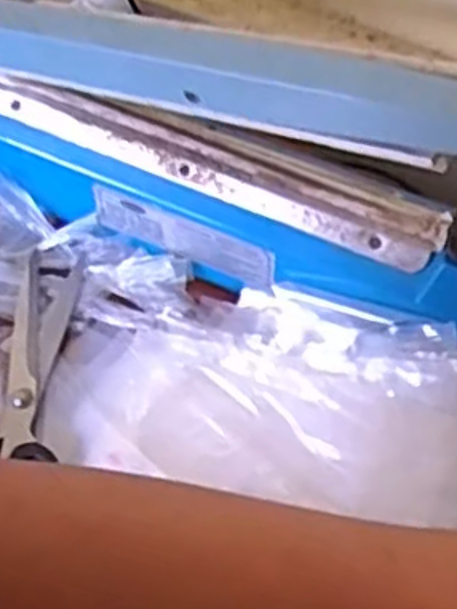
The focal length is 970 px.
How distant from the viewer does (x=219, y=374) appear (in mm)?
564

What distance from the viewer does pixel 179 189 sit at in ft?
1.90

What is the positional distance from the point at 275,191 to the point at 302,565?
28.0 centimetres

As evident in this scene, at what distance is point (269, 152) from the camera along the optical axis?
562 millimetres

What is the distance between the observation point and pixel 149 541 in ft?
1.05

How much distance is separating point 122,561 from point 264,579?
1.84 inches

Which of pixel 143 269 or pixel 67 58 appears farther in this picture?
pixel 143 269

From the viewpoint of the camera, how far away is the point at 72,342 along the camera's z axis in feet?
1.96

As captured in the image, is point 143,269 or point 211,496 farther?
point 143,269

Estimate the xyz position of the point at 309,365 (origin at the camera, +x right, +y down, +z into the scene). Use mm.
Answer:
(46, 35, 556)

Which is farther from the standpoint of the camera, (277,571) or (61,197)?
(61,197)

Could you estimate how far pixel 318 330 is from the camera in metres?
0.57

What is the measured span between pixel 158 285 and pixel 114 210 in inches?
2.17

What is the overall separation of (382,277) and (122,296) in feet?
0.56

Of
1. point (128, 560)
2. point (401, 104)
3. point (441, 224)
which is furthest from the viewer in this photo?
point (441, 224)

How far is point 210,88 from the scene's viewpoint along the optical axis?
1.649ft

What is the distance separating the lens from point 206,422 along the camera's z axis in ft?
1.81

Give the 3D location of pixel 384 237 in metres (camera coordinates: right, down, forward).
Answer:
(0.085, -0.037, 0.536)

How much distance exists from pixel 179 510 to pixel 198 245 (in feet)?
0.93

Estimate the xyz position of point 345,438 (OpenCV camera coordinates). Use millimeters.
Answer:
(63, 73, 530)

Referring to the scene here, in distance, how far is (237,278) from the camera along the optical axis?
0.60 meters

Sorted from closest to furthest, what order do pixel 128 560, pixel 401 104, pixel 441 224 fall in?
pixel 128 560 < pixel 401 104 < pixel 441 224

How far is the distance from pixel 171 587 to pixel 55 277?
1.109ft
